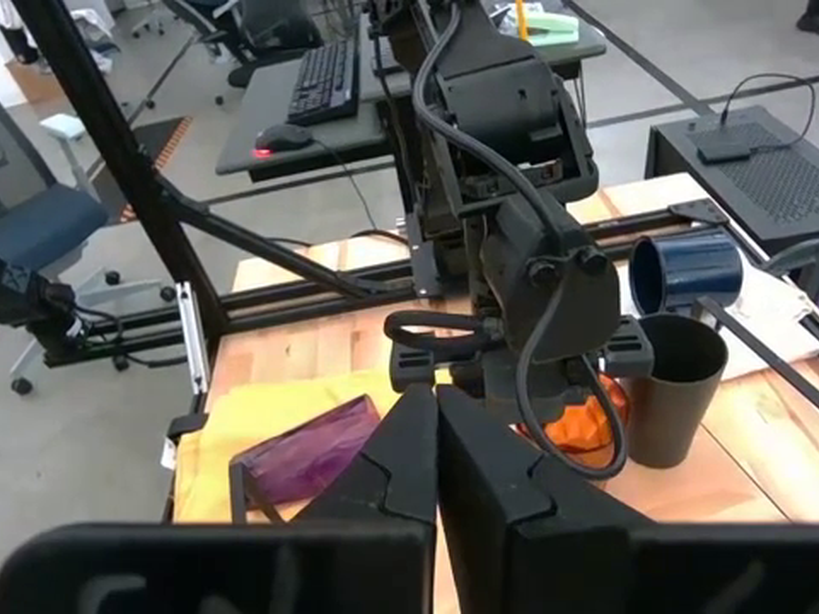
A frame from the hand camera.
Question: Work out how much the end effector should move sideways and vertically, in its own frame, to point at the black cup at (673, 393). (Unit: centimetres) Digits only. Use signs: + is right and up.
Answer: 20.6, -15.0

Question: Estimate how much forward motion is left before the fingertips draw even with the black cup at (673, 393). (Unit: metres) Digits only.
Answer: 0.274

